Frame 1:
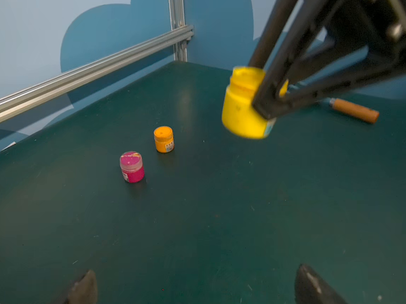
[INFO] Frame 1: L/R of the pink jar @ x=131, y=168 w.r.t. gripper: left
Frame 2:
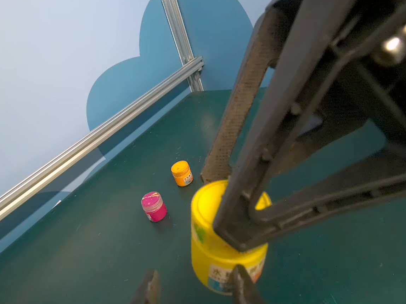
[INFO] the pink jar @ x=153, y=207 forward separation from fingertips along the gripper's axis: 0.22 metres
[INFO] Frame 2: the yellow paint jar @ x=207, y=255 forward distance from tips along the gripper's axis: 0.01 metres
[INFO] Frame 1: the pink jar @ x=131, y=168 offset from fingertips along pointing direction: 0.23 metres
